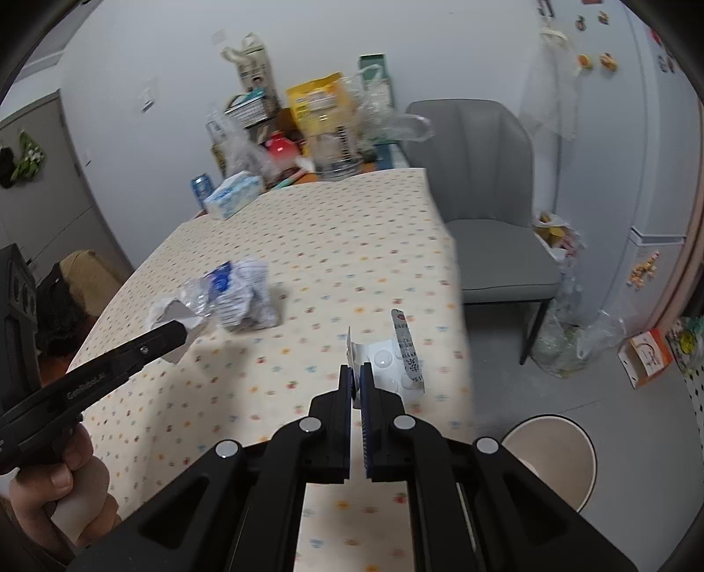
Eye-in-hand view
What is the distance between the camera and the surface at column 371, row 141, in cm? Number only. 58.8
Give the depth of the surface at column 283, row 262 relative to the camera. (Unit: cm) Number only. 36.6
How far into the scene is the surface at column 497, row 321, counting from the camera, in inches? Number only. 42.5
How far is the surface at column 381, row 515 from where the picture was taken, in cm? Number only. 12.9
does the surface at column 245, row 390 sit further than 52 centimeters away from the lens no
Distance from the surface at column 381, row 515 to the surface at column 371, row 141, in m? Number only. 0.703
